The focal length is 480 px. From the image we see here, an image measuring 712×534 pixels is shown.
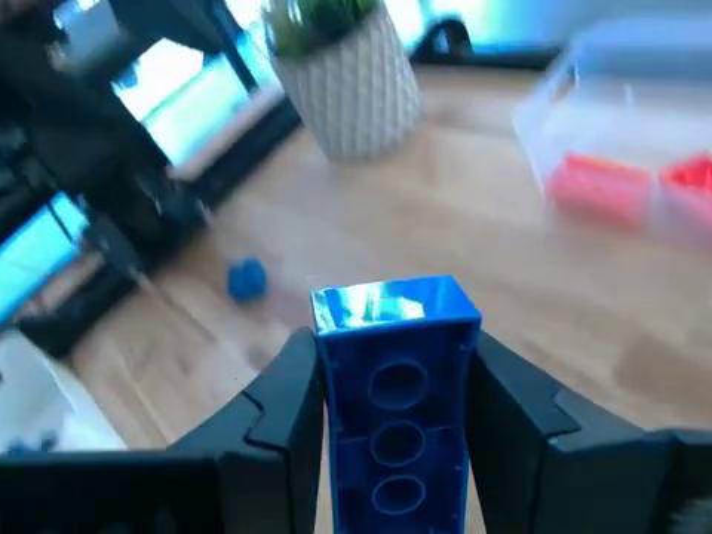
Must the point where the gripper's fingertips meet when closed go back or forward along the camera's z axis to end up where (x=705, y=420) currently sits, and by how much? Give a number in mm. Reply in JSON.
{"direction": "forward", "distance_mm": 150}

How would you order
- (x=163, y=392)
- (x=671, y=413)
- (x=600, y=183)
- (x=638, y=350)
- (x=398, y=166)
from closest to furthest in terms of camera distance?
(x=671, y=413), (x=638, y=350), (x=600, y=183), (x=163, y=392), (x=398, y=166)

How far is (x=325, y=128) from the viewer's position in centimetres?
51.7

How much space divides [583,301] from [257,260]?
0.296 metres

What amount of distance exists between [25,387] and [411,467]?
49.5cm

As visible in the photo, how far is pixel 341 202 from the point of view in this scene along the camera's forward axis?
0.517 metres

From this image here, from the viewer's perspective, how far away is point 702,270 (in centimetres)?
31.3

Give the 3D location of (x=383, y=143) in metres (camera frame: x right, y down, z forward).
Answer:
(0.030, -0.136, 0.531)

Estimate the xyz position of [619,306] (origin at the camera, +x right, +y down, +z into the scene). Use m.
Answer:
(0.173, 0.026, 0.320)

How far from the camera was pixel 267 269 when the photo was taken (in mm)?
498

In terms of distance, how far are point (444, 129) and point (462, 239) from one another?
0.170 metres

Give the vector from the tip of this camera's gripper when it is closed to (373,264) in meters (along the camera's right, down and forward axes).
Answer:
(0.008, -0.021, 0.328)

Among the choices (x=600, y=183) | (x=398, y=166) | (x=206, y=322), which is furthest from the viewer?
(x=398, y=166)

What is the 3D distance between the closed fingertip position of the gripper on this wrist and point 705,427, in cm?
24.1

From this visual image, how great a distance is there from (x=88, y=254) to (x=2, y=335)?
8.90 inches

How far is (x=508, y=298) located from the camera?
0.358m

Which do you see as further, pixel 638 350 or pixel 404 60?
pixel 404 60

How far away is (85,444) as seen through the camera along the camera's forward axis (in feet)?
1.120

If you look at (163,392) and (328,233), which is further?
(328,233)

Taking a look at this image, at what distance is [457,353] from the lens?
3.64 inches

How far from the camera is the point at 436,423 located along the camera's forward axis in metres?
0.099

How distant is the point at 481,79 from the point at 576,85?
0.372 feet

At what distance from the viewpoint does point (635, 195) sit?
0.351 metres

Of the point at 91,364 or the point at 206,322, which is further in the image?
the point at 91,364

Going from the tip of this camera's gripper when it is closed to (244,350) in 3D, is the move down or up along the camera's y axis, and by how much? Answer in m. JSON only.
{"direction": "down", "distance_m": 0.058}

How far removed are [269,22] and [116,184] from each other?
0.759ft

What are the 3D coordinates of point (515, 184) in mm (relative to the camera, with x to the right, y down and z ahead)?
(141, -73, 430)
